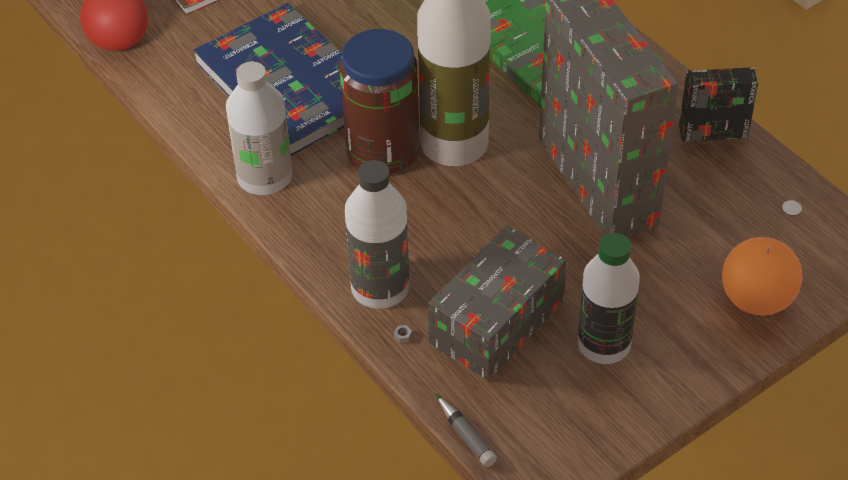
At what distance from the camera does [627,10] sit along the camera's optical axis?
3.371m

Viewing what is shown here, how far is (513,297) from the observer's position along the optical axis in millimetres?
1625

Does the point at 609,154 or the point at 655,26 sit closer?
the point at 609,154

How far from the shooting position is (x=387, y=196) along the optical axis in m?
1.603

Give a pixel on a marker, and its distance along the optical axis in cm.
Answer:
[468,434], 158.5 cm

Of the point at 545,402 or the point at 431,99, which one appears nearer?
the point at 545,402

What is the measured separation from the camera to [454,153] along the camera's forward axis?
1.815 meters

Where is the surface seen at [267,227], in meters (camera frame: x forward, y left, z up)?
(1.778, 0.168, 0.013)

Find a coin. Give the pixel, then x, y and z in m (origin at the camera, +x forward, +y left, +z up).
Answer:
(791, 208), at (1.780, -0.394, 0.034)

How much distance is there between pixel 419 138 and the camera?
1.859 m

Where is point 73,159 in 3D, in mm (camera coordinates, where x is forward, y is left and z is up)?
(3128, 661, 152)

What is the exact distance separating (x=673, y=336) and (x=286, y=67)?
558mm

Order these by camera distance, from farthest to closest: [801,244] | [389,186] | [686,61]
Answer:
[686,61] → [801,244] → [389,186]

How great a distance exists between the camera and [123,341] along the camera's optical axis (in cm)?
284.9

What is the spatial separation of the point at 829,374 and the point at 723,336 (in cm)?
117.4

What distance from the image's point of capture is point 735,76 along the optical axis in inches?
70.52

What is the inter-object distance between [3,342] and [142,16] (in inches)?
43.09

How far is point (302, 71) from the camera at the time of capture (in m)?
1.906

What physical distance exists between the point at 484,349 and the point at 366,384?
3.910 feet
